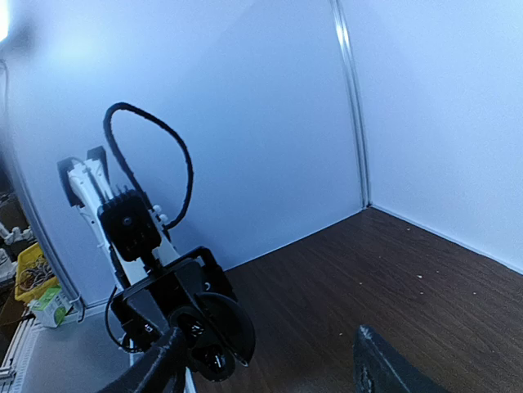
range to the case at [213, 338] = 137 mm.
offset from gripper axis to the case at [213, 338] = 30 mm to the left, 40 mm down.
